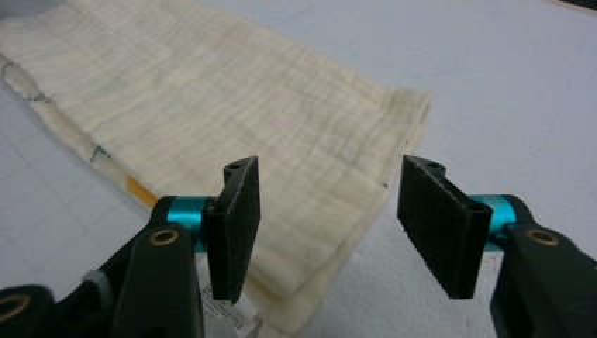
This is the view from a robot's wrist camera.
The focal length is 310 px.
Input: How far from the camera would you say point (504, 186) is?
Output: Roughly 0.156 meters.
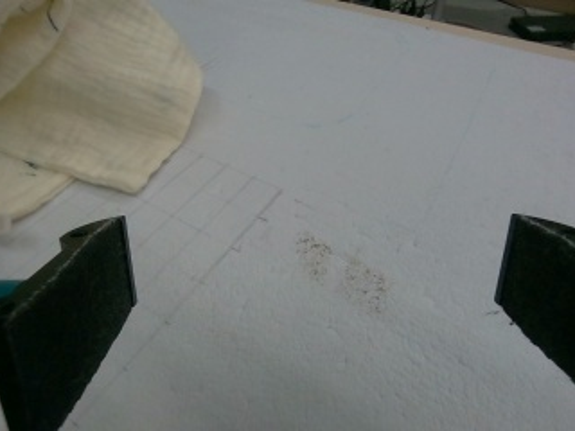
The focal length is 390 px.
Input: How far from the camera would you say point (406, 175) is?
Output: Roughly 0.233 meters.
